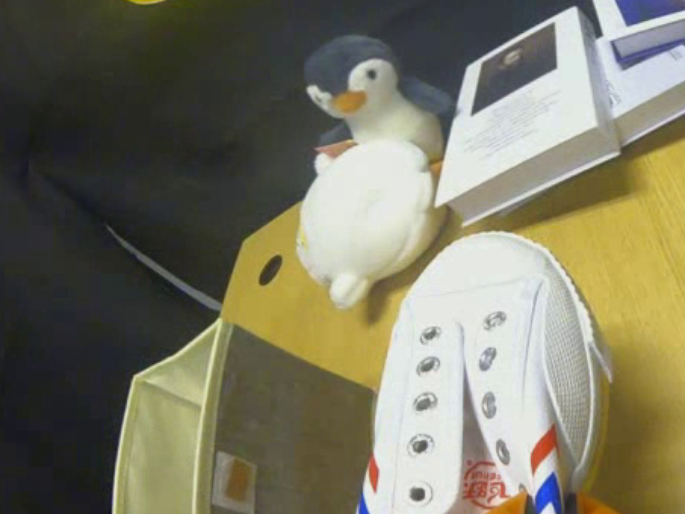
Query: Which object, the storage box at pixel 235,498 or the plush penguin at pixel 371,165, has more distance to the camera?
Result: plush penguin
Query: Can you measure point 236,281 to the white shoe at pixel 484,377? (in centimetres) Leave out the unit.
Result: 78
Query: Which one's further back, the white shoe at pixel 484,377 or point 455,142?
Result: point 455,142
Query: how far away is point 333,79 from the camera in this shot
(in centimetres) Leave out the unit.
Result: 50
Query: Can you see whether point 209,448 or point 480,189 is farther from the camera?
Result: point 480,189
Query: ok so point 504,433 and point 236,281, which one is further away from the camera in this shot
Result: point 236,281
